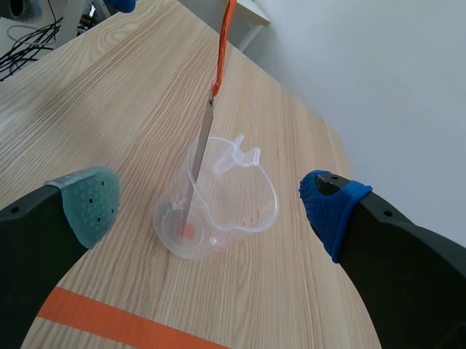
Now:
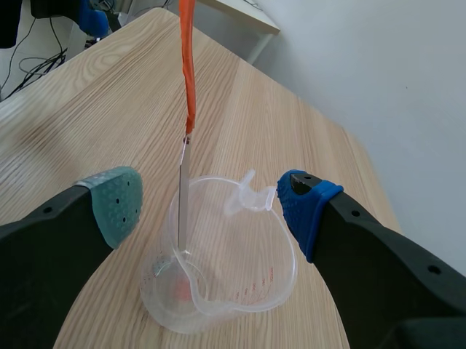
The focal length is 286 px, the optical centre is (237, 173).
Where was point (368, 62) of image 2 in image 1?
[349, 60]
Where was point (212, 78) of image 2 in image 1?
[207, 62]
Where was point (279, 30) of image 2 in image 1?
[269, 22]
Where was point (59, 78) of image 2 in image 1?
[77, 48]
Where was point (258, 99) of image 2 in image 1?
[247, 85]
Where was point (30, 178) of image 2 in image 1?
[61, 130]
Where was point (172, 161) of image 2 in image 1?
[174, 129]
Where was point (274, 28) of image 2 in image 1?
[265, 20]
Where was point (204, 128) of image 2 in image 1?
[201, 105]
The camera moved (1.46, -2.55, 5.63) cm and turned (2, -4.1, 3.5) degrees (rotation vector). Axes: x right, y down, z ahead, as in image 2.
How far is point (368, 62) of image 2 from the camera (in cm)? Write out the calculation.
Same point in image 1: (349, 60)
Lens distortion: small
Corrected for the turn = (349, 60) rotated by (-2, 4.1, -3.5) degrees = (365, 61)
Shift in x = 365 − 368 = -3 px, too small to triangulate
Estimated depth ≈ 90.6 cm
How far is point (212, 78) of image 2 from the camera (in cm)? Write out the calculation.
Same point in image 1: (207, 62)
Lens distortion: small
Corrected for the turn = (207, 62) rotated by (-2, 4.1, -3.5) degrees = (222, 75)
Shift in x = 222 − 212 = 10 px
Pixels from centre = 222 − 237 = -15 px
Depth = (focal length × move right − pixels from centre × move ahead) ÷ shift = (286 × 1.46 − (-15) × 5.63) ÷ 10 = (417.56 − (-84.45)) ÷ 10 = 502.01 ÷ 10 = 50.2 cm
